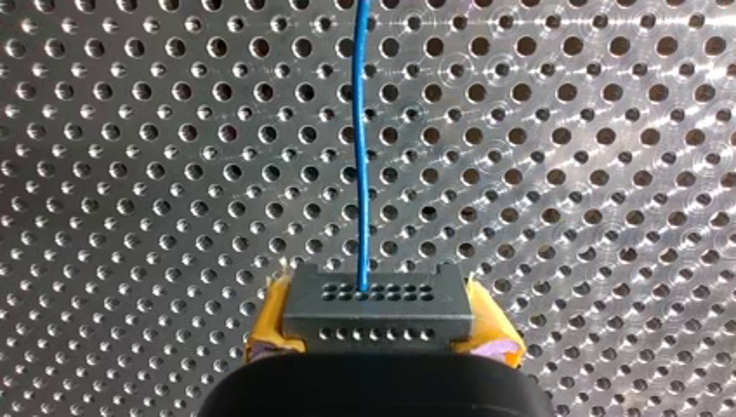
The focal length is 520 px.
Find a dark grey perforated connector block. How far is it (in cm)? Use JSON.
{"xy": [412, 315], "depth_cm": 11.0}
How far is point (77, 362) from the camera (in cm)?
32.2
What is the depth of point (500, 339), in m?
0.11
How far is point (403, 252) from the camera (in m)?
0.28
